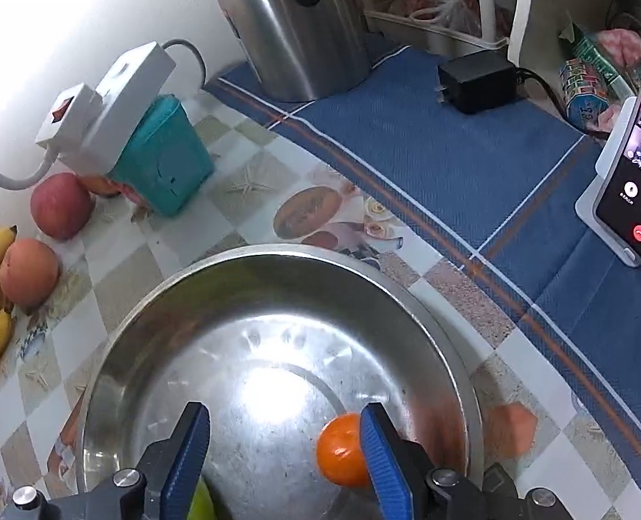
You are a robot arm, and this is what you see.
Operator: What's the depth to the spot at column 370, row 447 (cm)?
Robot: approximately 9.4 centimeters
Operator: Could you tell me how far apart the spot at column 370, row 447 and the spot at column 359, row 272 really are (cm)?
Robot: approximately 10.0 centimeters
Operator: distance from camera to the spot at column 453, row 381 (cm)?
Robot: approximately 14.2 centimeters
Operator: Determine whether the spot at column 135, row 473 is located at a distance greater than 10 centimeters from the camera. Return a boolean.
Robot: false
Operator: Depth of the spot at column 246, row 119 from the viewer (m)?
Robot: approximately 0.341 meters
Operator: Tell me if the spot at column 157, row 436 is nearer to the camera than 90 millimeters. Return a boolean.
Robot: false
